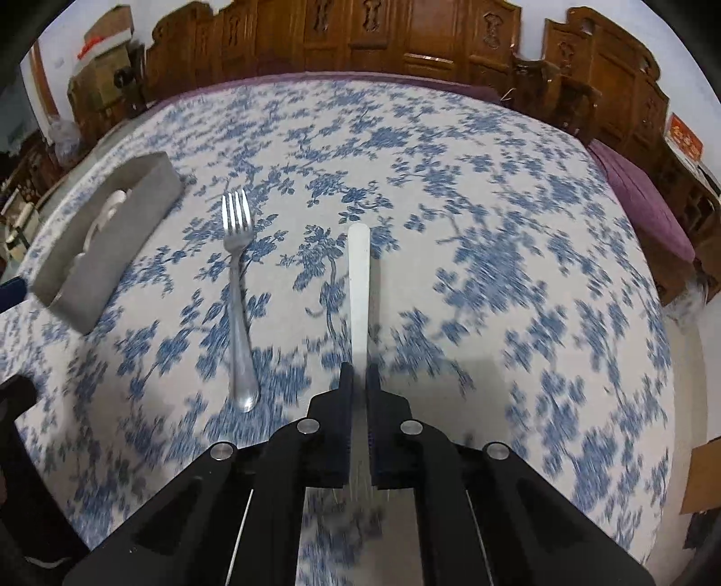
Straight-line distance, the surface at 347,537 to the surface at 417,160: 32.5 centimetres.
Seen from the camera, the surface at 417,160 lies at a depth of 26.5 centimetres.
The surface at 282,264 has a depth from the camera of 19.6 centimetres.
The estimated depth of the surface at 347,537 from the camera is 10.9 centimetres.
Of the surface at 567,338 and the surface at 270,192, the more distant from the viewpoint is the surface at 270,192.
